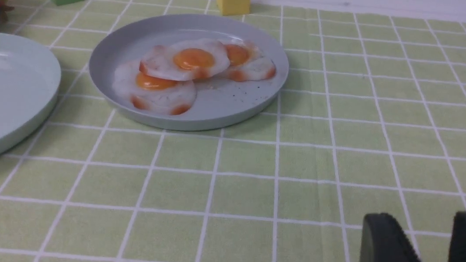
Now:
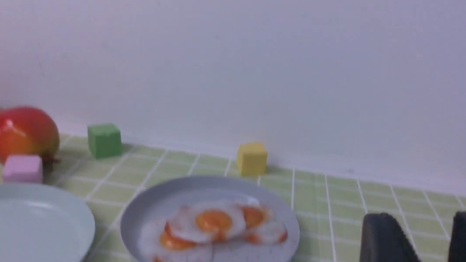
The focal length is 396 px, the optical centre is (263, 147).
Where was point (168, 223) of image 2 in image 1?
[142, 63]
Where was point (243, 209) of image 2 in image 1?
[226, 47]
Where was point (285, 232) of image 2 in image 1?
[273, 68]
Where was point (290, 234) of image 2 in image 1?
[278, 70]
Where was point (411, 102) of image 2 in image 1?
out of view
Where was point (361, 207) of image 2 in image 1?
[357, 39]
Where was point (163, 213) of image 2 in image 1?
[137, 56]
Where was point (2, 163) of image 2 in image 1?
out of view
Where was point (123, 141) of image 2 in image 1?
out of view
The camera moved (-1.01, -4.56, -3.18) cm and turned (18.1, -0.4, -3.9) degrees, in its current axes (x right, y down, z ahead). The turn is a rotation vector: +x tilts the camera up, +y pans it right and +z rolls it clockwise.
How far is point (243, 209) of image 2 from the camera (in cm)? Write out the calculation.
In image 1: (226, 47)
Lens distortion: small
Without the rotation = (226, 47) rotated by (-18.1, 0.4, 3.9) degrees = (232, 172)
Disparity in y = 172 - 209 = -37 px
Pixels from centre = 172 - 147 = 25 px
Depth = (focal length * move down - pixels from centre * move ahead) / disparity = (396 * (-4.56) - 25 * (-3.18)) / (-37) = (-1805.76 - (-79.5)) / (-37) = -1726.26 / (-37) = 46.7 cm
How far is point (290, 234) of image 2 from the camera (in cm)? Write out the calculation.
In image 1: (278, 70)
Lens distortion: small
Without the rotation = (278, 70) rotated by (-18.1, 0.4, 3.9) degrees = (282, 197)
Disparity in y = 197 - 234 = -37 px
Pixels from centre = 197 - 147 = 50 px
Depth = (focal length * move down - pixels from centre * move ahead) / disparity = (396 * (-4.56) - 50 * (-3.18)) / (-37) = (-1805.76 - (-159)) / (-37) = -1646.76 / (-37) = 44.5 cm
